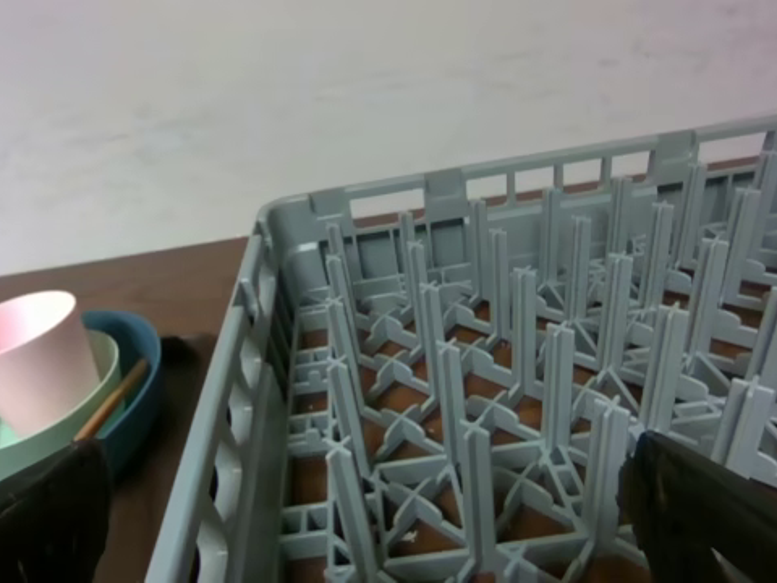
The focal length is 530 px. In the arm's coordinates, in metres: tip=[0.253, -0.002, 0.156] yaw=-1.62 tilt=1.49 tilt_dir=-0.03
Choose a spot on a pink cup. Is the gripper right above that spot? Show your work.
Pink cup: at (16, 357)
Going straight down, the gripper lands: below the picture
Offset right in the picture: about -0.218 m
Offset up in the picture: about 0.177 m
Picture right, in the arm's axes = (cos(yaw), sin(yaw)) = (cos(-1.62), sin(-1.62)) = (-0.049, -0.999)
Picture up, in the arm's axes = (-sin(yaw), cos(yaw)) = (0.999, -0.049)
Move = offset right * picture right + offset up * picture up = -0.218 * (-0.049, -0.999) + 0.177 * (0.999, -0.049) = (0.188, 0.209) m
New position = tip + move = (0.253, -0.002) + (0.188, 0.209) = (0.441, 0.207) m
Distance to move = sqrt(0.188^2 + 0.209^2) = 0.281 m
Lined up (within 0.02 m)? 0.281 >= 0.02, so no
